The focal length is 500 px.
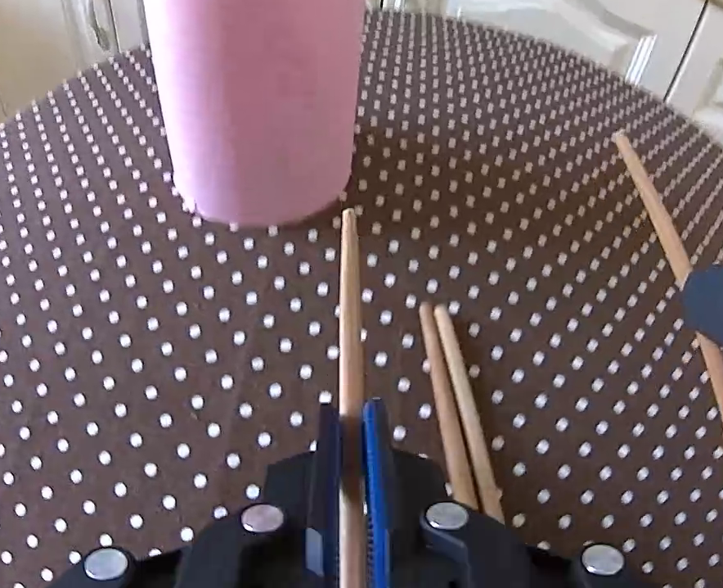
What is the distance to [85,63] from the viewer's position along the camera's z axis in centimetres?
69.2

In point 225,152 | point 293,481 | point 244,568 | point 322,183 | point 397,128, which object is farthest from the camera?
point 397,128

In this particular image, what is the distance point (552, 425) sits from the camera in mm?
162

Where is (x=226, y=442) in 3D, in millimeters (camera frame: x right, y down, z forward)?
(-42, 46, 148)

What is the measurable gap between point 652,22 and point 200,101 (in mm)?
612

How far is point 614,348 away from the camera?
0.600 feet

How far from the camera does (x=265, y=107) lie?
161 mm

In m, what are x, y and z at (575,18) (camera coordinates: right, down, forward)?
(0.272, -0.345, 0.525)

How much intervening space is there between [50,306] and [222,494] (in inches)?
4.00

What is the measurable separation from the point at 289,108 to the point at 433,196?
0.280 ft

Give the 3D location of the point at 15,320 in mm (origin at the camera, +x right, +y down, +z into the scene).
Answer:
(-135, 11, 164)

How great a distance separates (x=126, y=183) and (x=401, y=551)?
203mm

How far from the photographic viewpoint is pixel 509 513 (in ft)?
0.467

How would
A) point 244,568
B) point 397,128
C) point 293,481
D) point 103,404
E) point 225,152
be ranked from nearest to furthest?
1. point 244,568
2. point 293,481
3. point 103,404
4. point 225,152
5. point 397,128

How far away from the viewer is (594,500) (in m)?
0.146

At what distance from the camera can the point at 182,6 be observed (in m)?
0.129

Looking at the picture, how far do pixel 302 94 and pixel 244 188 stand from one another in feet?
0.148

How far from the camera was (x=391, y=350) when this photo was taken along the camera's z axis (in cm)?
17.4

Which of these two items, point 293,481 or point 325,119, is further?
point 325,119

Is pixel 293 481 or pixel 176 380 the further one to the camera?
pixel 176 380

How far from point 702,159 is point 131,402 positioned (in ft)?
1.187

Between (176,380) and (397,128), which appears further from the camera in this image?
(397,128)

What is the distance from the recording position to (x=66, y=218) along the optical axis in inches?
7.77
